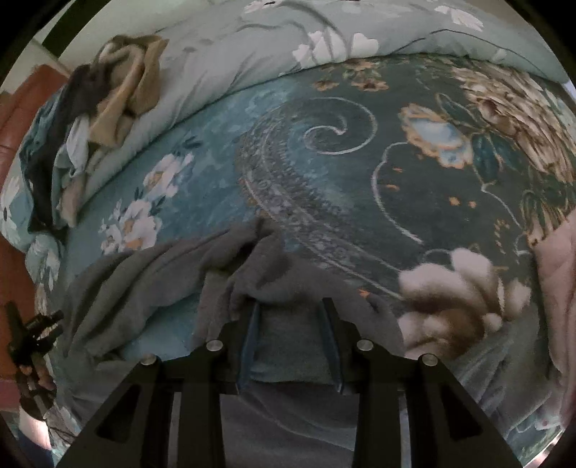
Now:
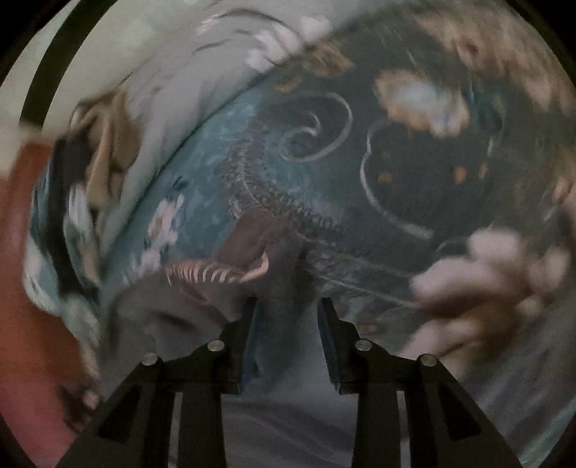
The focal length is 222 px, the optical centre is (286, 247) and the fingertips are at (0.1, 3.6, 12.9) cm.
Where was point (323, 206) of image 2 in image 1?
[334, 195]
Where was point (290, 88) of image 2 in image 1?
[326, 89]
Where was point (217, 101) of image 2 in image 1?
[253, 78]
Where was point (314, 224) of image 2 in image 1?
[322, 208]
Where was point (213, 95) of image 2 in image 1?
[251, 72]
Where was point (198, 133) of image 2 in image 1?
[224, 102]
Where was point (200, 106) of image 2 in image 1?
[235, 78]
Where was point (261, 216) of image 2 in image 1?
[273, 190]
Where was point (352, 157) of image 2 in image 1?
[368, 162]
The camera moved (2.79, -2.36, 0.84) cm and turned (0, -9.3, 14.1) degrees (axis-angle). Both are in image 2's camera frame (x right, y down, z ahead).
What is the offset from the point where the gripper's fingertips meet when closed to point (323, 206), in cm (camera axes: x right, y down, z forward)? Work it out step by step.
Match in image 1: (334, 195)
Lens distortion: small
Without the rotation = (334, 195) rotated by (0, 9.3, -14.1) degrees = (358, 178)
Disparity in x = 358 − 323 = 35 px
Pixels from centre = 358 − 286 = 72 px
Depth = (focal length × move right − pixels from centre × move ahead) ÷ disparity = (222 × 2.79 − 72 × 0.84) ÷ 35 = (619.38 − 60.48) ÷ 35 = 558.9 ÷ 35 = 16.0 cm
Right of the camera = (x − centre x) × depth ÷ focal length = (323 − 286) × 16.0 ÷ 222 = 2.7 cm
Down from the camera = (y − centre y) × depth ÷ focal length = (206 − 247) × 16.0 ÷ 222 = -3.0 cm
Offset = (right, down, depth) − fingertips = (2.7, -3.0, 16.0) − (0.1, 3.6, 12.9) = (2.6, -6.6, 3.1) cm
Between the fingers? no
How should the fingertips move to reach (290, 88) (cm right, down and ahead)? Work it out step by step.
Match in image 1: (326, 89)
Lens distortion: noticeable, but triangulation still works here
Without the rotation = (326, 89) rotated by (0, 9.3, -14.1) degrees = (322, 75)
Disparity in x = 322 − 290 = 32 px
Pixels from centre = 322 − 286 = 36 px
Depth = (focal length × move right − pixels from centre × move ahead) ÷ disparity = (222 × 2.79 − 36 × 0.84) ÷ 32 = (619.38 − 30.24) ÷ 32 = 589.14 ÷ 32 = 18.4 cm
Right of the camera ≈ 0.3 cm
Down from the camera ≈ -16.4 cm
Offset = (right, down, depth) − fingertips = (0.3, -16.4, 18.4) − (0.1, 3.6, 12.9) = (0.2, -20.0, 5.5) cm
Between the fingers? no
